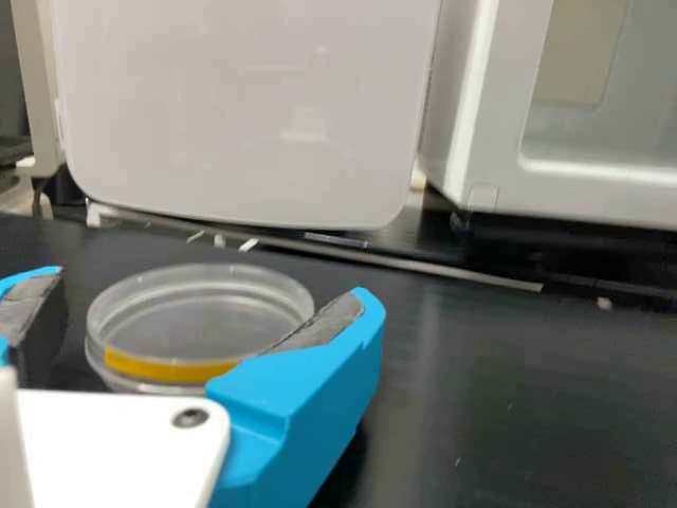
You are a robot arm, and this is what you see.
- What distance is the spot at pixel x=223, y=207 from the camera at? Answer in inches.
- It's roughly 15.2 in from the lens.
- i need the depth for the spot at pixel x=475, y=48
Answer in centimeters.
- 31.3 cm.
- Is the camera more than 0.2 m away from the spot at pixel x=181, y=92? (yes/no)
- yes
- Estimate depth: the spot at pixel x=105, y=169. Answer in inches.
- Depth: 15.1 in.
